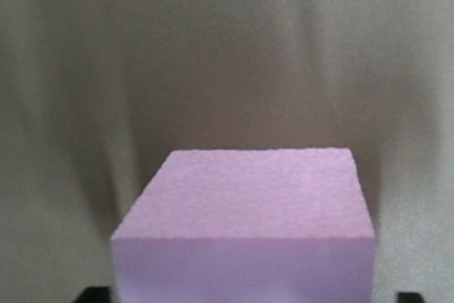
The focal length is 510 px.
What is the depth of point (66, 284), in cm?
18.3
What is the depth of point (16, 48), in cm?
16.0
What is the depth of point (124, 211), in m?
0.175
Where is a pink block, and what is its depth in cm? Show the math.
Position in the image: (245, 286)
Edge pixels: (117, 291), (371, 291)
Apparent span = 371 - 117 = 254 px
True span ≈ 5.4 cm
Distance = focal length · true span / apparent span = 510 · 5.4 / 254 = 10.8 cm
